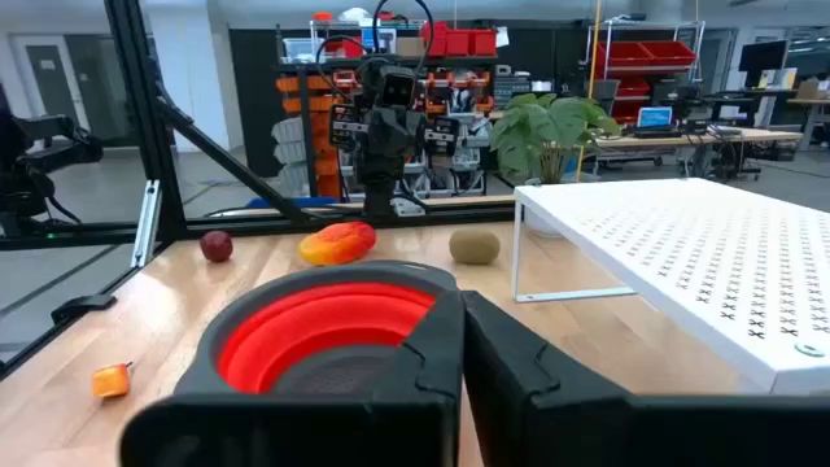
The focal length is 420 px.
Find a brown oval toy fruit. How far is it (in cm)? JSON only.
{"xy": [474, 241], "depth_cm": 58.8}
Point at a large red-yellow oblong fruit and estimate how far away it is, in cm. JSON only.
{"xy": [339, 245], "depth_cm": 59.4}
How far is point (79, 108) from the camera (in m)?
4.46
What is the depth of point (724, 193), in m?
0.40
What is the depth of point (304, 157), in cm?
282.4
